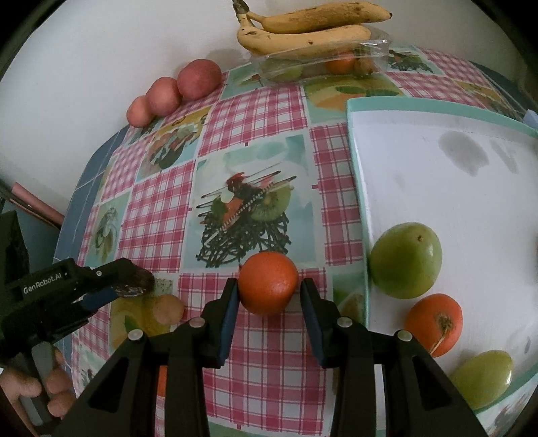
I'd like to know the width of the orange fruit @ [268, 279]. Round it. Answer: About 0.03 m, judging by the image.
